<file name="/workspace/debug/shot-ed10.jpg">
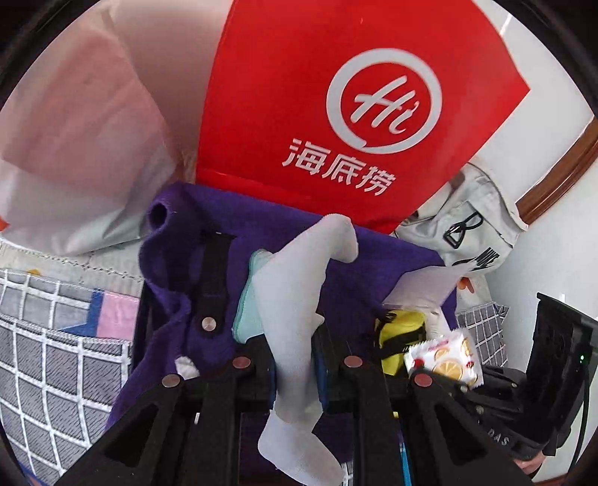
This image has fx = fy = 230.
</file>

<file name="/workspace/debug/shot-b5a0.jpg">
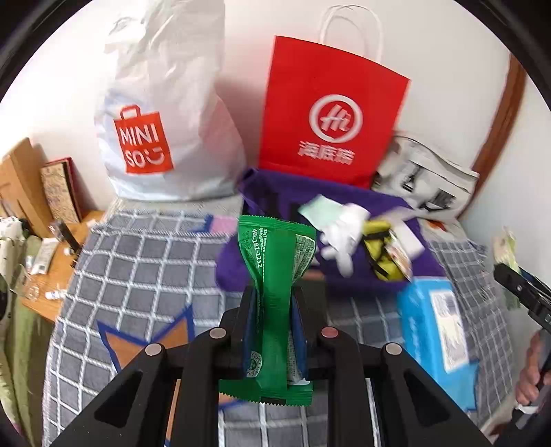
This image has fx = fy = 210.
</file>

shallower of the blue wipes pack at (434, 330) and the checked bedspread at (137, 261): blue wipes pack
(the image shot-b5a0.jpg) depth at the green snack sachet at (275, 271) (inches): 5
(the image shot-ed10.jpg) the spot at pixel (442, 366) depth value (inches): 6
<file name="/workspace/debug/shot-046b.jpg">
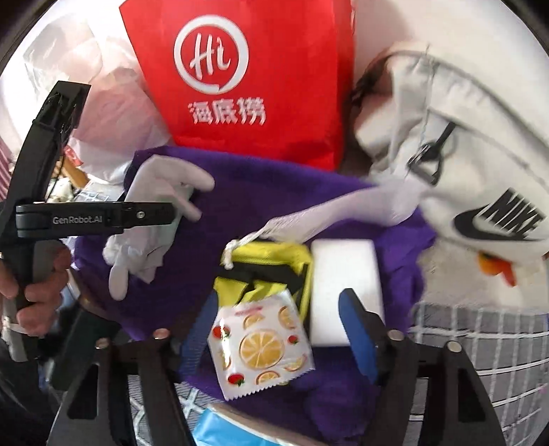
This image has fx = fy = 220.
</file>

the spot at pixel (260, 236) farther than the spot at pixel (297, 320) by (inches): 1
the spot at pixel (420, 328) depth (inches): 5
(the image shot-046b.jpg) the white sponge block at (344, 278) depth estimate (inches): 6
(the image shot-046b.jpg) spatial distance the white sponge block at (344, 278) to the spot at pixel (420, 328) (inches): 4
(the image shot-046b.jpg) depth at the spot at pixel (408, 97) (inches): 5
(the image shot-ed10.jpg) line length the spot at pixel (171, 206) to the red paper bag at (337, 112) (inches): 5
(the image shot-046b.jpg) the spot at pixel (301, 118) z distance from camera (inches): 7
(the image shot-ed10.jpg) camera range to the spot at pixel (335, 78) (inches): 4
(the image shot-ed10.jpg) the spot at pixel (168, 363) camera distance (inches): 5
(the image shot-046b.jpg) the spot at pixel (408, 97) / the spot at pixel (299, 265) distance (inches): 7
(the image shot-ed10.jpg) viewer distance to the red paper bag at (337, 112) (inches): 5
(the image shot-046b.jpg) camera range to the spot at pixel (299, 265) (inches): 6
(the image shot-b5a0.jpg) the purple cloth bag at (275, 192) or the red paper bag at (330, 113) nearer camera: red paper bag
